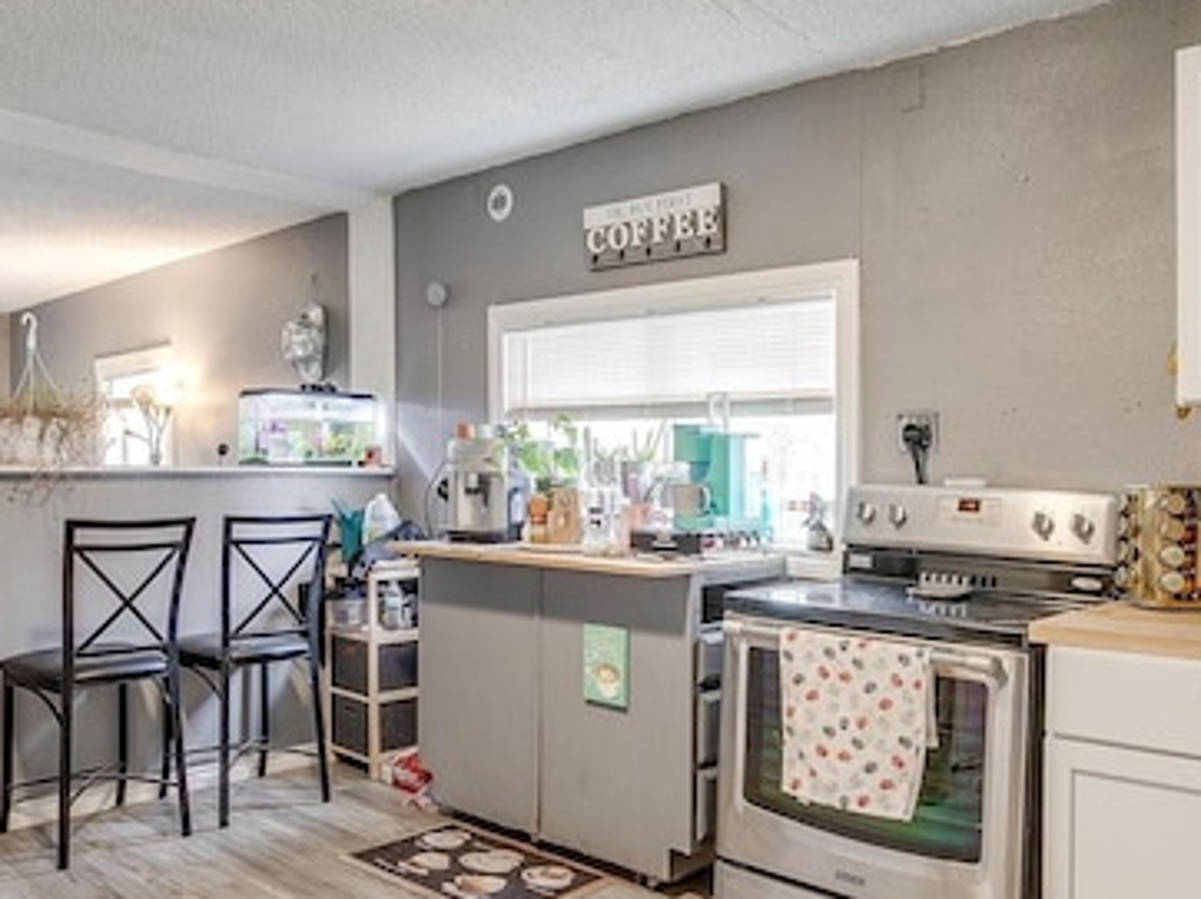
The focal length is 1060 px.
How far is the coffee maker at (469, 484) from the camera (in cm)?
374.0
